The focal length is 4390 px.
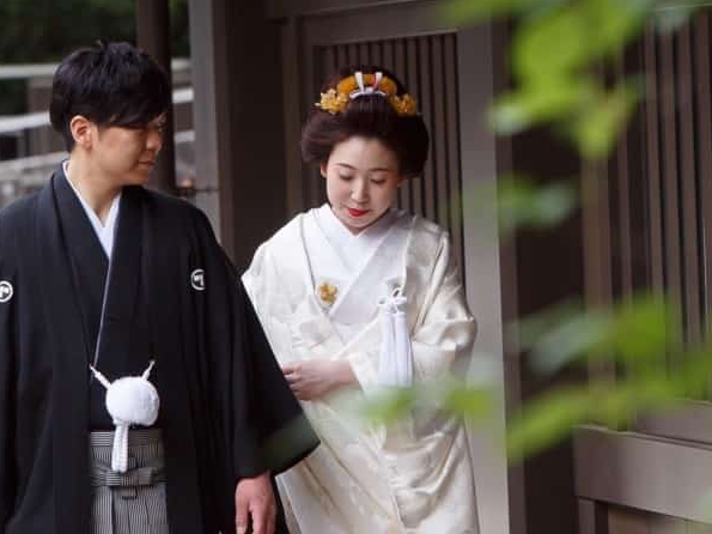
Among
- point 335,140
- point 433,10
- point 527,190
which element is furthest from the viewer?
point 433,10

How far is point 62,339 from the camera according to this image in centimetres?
939

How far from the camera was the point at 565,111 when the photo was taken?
2902 millimetres

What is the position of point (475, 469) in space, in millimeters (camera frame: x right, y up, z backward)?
(310, -526, -11387)

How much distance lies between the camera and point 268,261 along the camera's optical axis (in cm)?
1069

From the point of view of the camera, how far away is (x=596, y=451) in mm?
10742

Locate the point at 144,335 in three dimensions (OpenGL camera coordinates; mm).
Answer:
(-456, -148, -9477)

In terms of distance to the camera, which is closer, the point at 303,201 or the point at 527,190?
the point at 527,190

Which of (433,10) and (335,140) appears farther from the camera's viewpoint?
(433,10)

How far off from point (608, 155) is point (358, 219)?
0.62 metres

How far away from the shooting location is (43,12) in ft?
135

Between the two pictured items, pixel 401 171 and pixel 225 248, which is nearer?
pixel 401 171

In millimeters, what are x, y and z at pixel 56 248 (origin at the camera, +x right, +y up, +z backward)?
(-646, 40, -9496)

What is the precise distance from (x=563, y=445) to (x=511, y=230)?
63 cm

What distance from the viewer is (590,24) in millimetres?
2828

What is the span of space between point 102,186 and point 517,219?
6.58 m

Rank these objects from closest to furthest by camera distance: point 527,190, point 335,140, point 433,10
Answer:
point 527,190 < point 335,140 < point 433,10

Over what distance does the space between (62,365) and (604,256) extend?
72.7 inches

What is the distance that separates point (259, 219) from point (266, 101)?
377 mm

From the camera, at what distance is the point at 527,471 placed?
425 inches

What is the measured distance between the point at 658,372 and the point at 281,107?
1100 cm

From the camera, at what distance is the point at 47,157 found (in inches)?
1408

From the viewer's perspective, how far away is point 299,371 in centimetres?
1028
